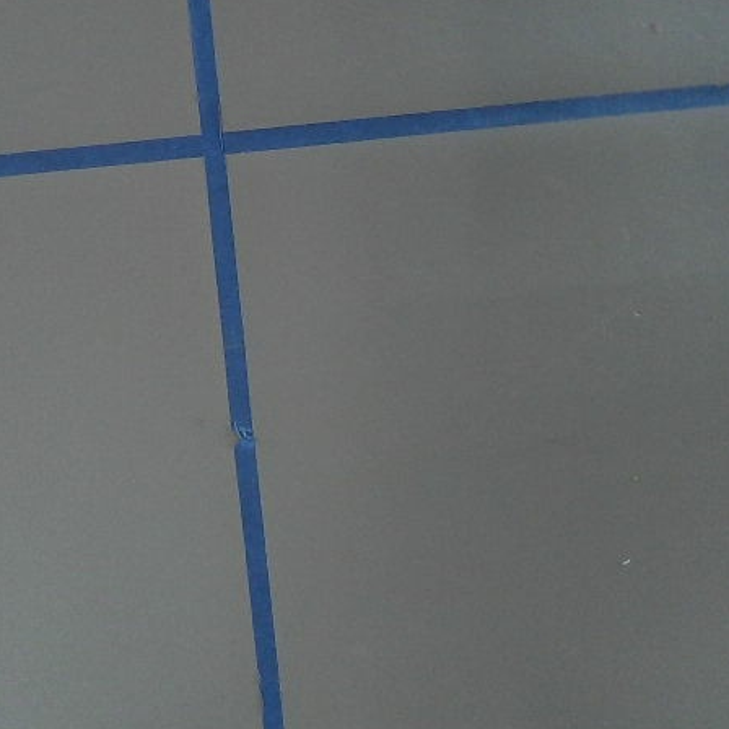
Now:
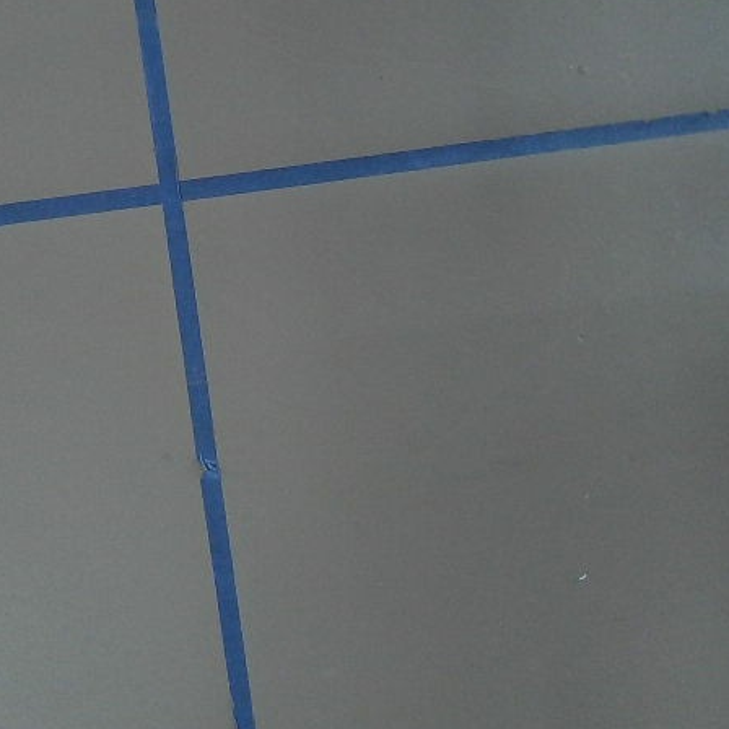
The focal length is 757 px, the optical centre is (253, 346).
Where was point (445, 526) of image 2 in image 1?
[486, 504]
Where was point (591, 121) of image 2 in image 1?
[661, 83]
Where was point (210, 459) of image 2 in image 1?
[245, 427]
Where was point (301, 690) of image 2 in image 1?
[331, 668]
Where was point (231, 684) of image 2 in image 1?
[259, 659]
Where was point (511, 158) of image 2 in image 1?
[575, 120]
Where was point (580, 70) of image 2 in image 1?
[652, 29]
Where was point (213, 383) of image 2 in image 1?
[251, 348]
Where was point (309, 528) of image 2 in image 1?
[346, 501]
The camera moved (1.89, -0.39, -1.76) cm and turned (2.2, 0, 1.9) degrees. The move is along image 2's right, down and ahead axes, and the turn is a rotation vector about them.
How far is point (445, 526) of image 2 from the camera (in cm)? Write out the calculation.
Match in image 1: (486, 504)
Lens distortion: small
Corrected for the turn = (486, 504) rotated by (-2.2, 0, -1.9) degrees = (494, 527)
Disparity in x = 494 - 445 = 49 px
Pixels from centre = 494 - 253 = 241 px
Depth = (focal length × move right - pixels from centre × move ahead) / disparity = (757 × 1.89 - 241 × (-1.76)) / 49 = (1430.73 - (-424.16)) / 49 = 1854.89 / 49 = 37.9 cm
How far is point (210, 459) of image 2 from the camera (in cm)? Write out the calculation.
Match in image 1: (245, 427)
Lens distortion: small
Corrected for the turn = (245, 427) rotated by (-2.2, 0, -1.9) degrees = (248, 457)
Disparity in x = 248 - 210 = 38 px
Pixels from centre = 248 - 253 = -5 px
Depth = (focal length × move right - pixels from centre × move ahead) / disparity = (757 × 1.89 - (-5) × (-1.76)) / 38 = (1430.73 - 8.8) / 38 = 1421.93 / 38 = 37.4 cm
